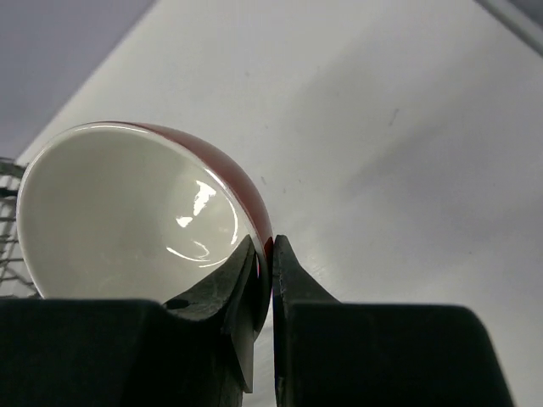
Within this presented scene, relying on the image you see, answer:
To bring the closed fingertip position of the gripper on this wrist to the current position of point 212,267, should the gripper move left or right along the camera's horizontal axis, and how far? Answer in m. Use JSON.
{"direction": "left", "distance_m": 0.031}

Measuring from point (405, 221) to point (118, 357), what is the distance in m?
0.307

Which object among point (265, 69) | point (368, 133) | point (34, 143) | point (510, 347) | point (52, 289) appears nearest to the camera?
point (52, 289)

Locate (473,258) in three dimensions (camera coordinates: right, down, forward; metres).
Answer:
(0.167, 0.049, 0.284)

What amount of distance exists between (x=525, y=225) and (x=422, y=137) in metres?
0.112

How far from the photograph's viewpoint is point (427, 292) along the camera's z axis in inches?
11.58

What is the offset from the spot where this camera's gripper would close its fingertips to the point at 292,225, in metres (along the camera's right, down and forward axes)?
(0.019, 0.006, 0.201)

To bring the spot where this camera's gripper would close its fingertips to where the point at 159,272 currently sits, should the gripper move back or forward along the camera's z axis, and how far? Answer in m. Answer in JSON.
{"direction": "forward", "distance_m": 0.031}

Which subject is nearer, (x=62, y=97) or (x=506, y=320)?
(x=506, y=320)

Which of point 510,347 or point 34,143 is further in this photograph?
point 34,143

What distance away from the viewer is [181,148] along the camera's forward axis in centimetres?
11.3

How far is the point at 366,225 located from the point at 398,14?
0.214 metres

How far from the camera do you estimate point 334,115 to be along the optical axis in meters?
0.347

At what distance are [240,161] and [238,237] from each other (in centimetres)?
22.4

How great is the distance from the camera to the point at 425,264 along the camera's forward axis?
29.7 centimetres

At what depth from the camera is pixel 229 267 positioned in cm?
10.2

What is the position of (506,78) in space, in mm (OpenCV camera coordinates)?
(199, -108, 289)

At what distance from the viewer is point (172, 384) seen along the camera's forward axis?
38 mm

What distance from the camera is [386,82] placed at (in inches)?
12.98

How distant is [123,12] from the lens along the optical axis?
46.0 centimetres

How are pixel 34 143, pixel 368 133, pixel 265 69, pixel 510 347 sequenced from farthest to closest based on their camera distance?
pixel 34 143 > pixel 265 69 > pixel 368 133 > pixel 510 347

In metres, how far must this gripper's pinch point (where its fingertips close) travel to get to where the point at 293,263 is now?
0.044

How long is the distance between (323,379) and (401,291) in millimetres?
301

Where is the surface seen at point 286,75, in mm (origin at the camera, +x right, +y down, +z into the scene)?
(8, -142, 375)

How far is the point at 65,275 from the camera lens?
15.7cm

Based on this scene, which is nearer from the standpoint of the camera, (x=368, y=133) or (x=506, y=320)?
(x=506, y=320)

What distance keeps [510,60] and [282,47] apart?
22.6 centimetres
